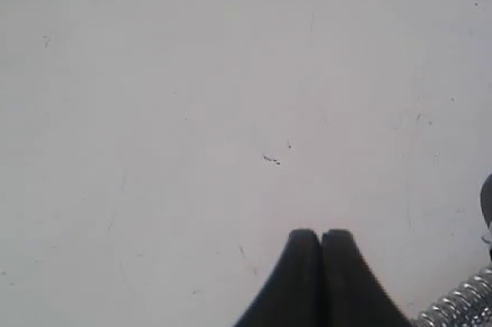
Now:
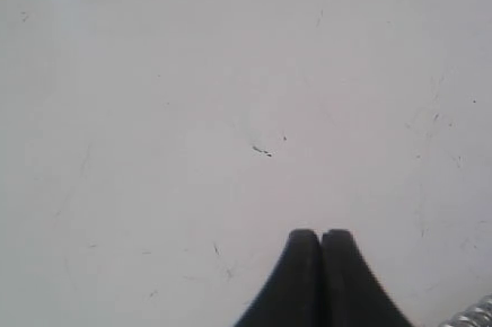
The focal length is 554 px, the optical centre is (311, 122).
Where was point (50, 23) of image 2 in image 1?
[70, 44]
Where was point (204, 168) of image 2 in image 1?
[224, 180]
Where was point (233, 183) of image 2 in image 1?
[249, 192]
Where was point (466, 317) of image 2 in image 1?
[437, 308]
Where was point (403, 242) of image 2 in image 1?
[393, 236]
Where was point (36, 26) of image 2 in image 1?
[59, 49]
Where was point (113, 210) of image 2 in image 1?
[154, 223]
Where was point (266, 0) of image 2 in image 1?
[262, 5]
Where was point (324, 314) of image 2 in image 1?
on the gripper
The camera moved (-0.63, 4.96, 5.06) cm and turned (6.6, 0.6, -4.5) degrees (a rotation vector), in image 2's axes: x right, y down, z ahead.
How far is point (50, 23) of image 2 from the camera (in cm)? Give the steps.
Same point in image 1: (70, 44)
Lens distortion: small
Without the rotation = (70, 44) rotated by (-6.6, -0.6, 4.5) degrees = (70, 89)
Parallax in y = 89 - 23 = 66 px
Pixels from centre = 89 - 122 = -33 px
Depth = (focal length * move down - pixels from centre * move ahead) / parallax = (554 * 4.96 - (-33) * 5.06) / 66 = (2747.84 - (-166.98)) / 66 = 2914.82 / 66 = 44.2 cm
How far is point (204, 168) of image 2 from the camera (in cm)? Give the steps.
Same point in image 1: (224, 180)
Lens distortion: small
Without the rotation = (224, 180) rotated by (-6.6, -0.6, 4.5) degrees = (209, 238)
Parallax in y = 238 - 168 = 70 px
Pixels from centre = 238 - 122 = 116 px
Depth = (focal length * move down - pixels from centre * move ahead) / parallax = (554 * 4.96 - 116 * 5.06) / 70 = (2747.84 - 586.96) / 70 = 2160.88 / 70 = 30.9 cm
